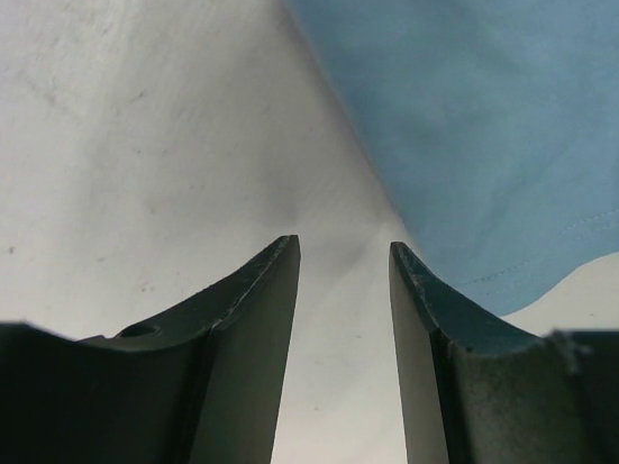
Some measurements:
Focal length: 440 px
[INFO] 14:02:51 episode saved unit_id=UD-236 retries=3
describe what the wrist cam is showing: Two dark gripper fingers are over a pale, marked surface with a piece of blue fabric lying on the right.
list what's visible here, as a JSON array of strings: ["blue fabric with a stitched hem", "pale surface with small marks", "two dark gripper fingers"]
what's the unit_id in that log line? UD-236
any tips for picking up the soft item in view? pinch an edge or fold gently
fingers to the point at (506,93) how far approx. 7.4 cm
